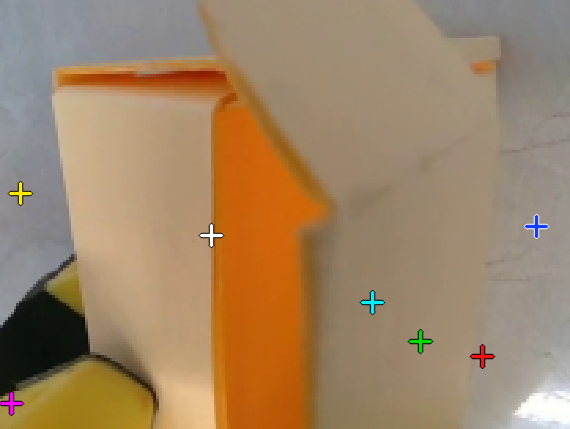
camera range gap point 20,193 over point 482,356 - 11.0 centimeters.
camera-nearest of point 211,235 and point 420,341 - Point 420,341.
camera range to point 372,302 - 6.5 centimeters.
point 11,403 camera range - 9.9 centimeters.
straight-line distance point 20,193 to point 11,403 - 20.9 centimeters.
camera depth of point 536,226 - 15.7 centimeters.
